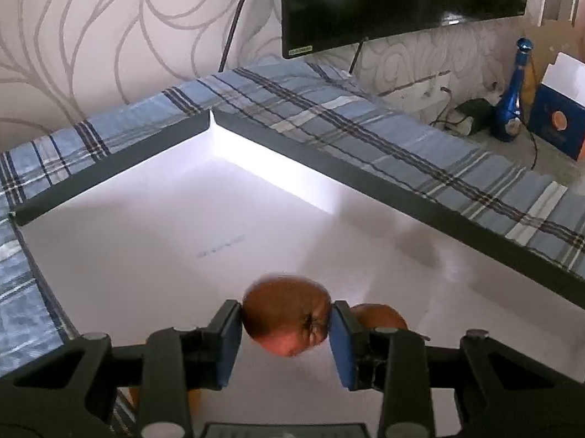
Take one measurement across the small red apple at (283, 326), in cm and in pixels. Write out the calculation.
Physical span ≈ 2.8 cm
Edge pixels: (280, 355), (290, 275)
Apparent span = √((290 - 280)² + (355 - 275)²) = 81 px
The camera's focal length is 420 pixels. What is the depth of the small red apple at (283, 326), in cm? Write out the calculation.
Depth = focal length · physical span / apparent span = 420 · 2.8 / 81 = 14.5 cm
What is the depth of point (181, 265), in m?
0.236
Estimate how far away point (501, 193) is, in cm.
29.4
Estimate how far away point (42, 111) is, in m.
0.452
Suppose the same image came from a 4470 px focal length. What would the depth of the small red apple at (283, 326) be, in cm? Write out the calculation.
Depth = focal length · physical span / apparent span = 4470 · 2.8 / 81 = 154.5 cm
